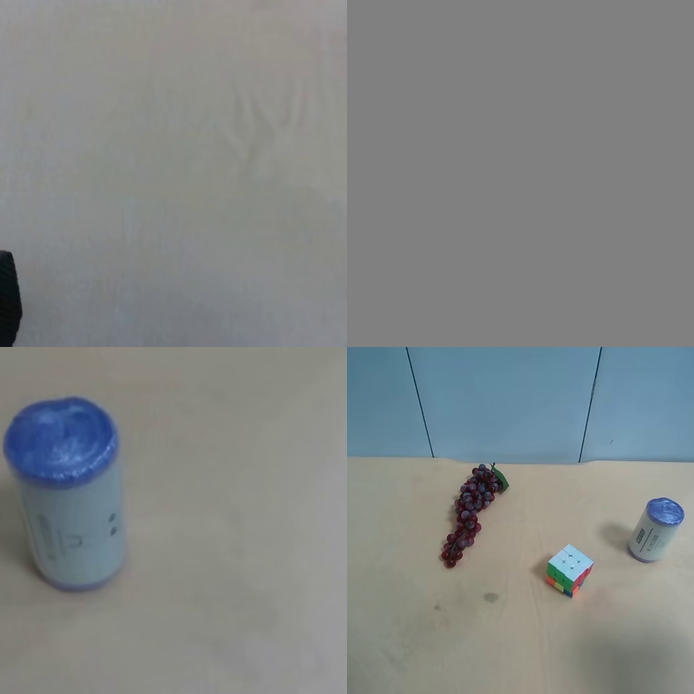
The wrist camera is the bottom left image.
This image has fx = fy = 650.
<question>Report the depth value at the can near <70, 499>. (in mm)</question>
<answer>363 millimetres</answer>
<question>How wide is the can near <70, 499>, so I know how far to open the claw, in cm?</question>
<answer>5.9 centimetres</answer>
